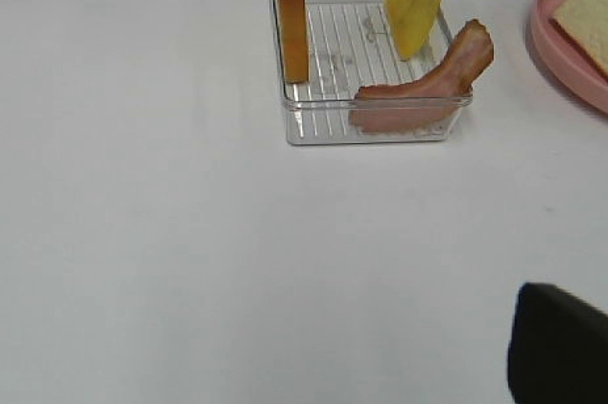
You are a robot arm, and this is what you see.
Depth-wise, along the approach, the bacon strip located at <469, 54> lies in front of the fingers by 34.4 cm.
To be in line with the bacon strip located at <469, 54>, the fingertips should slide 15.7 cm right.
